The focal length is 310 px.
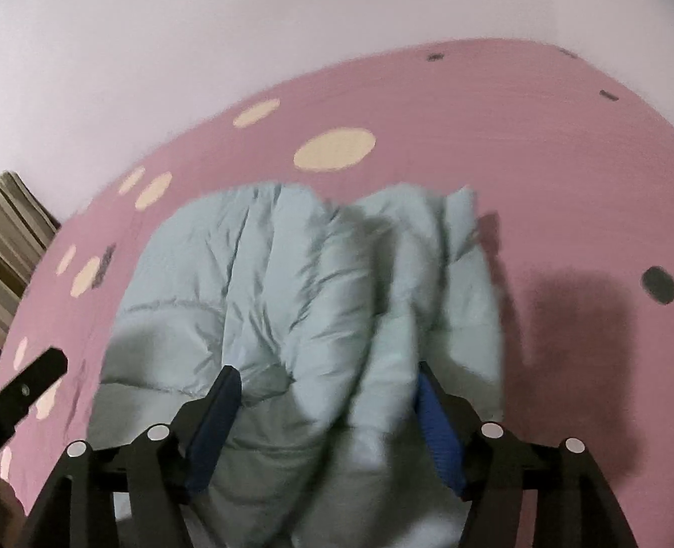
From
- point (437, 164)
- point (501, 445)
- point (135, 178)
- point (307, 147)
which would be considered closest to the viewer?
point (501, 445)

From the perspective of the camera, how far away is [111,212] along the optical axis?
57.1 centimetres

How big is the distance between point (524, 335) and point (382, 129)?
0.30 m

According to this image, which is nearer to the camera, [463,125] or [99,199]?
[463,125]

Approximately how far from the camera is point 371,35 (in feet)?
1.52

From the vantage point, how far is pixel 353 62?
20.18 inches

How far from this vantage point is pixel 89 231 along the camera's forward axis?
0.58m

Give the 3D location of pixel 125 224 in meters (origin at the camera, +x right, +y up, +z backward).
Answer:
(-0.403, 0.104, -0.486)

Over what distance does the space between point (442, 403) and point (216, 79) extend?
26.93 inches

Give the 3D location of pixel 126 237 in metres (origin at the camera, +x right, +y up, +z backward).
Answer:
(-0.369, 0.071, -0.449)

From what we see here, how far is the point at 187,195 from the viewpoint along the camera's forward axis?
434mm

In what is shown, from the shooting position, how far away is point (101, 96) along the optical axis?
478mm

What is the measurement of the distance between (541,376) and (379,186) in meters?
0.22

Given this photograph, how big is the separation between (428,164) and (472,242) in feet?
0.52

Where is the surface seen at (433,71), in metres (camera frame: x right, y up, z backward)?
(0.174, 0.362, -0.441)

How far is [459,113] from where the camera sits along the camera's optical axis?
337 mm

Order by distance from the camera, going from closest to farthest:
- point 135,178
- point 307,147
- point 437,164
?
point 437,164 < point 307,147 < point 135,178

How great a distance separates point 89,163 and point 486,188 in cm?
92.5

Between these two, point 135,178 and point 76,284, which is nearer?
point 76,284

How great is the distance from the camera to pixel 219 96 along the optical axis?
547 mm

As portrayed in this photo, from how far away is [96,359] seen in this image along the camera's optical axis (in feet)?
1.02

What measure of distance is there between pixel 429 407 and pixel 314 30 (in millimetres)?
633

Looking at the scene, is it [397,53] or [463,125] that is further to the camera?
[397,53]
